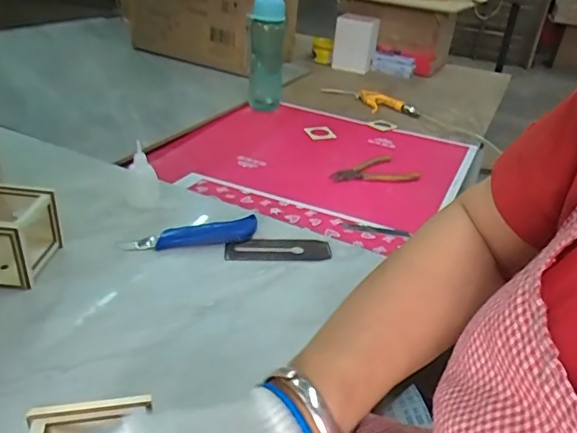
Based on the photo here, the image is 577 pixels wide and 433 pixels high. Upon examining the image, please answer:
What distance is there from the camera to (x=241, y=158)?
912 millimetres

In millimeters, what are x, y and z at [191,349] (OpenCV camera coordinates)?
(-93, 129, 487)

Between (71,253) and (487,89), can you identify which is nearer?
(71,253)

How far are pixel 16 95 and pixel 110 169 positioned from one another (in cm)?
34.8

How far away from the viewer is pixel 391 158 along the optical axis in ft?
3.137

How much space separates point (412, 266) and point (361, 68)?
1248 mm

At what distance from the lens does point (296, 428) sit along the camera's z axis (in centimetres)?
24.4

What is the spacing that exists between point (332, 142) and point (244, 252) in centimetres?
45.5

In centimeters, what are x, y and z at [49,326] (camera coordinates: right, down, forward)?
(-23.3, 10.7, 49.7)

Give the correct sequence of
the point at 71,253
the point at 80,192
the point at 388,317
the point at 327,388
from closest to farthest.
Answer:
1. the point at 327,388
2. the point at 388,317
3. the point at 71,253
4. the point at 80,192

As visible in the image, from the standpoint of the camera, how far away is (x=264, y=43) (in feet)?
3.458

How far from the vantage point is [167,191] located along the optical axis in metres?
0.764

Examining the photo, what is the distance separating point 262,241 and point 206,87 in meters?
0.635

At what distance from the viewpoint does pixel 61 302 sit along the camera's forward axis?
0.525 meters

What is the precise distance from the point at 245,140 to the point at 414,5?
34.22 inches

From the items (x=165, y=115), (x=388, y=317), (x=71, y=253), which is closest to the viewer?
(x=388, y=317)

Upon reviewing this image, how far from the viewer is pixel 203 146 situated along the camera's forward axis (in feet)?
3.036

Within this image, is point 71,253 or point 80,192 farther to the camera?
point 80,192

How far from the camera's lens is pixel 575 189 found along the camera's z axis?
25.2cm

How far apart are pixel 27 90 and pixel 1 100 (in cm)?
10.1

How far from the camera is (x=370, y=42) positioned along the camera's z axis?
4.808 feet

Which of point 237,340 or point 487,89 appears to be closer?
point 237,340

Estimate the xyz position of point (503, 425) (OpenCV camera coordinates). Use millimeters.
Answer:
(81, 79, 186)
